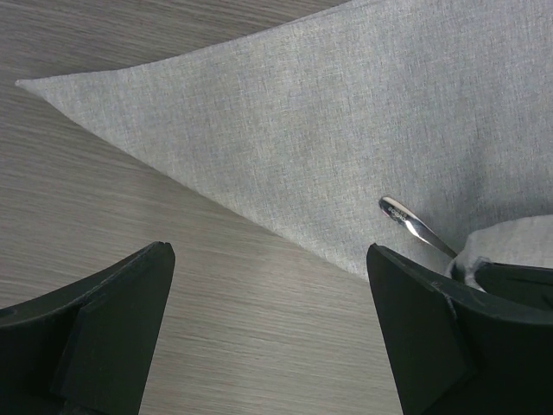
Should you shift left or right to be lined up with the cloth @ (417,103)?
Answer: right
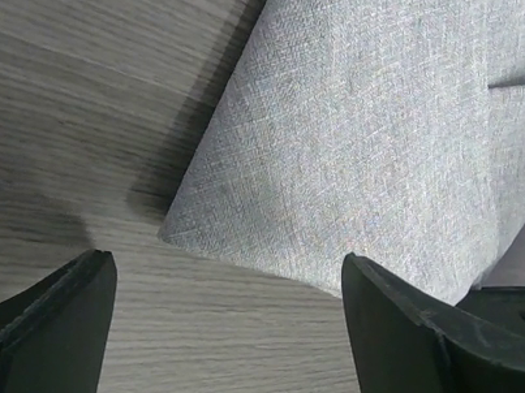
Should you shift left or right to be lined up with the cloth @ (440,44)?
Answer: right
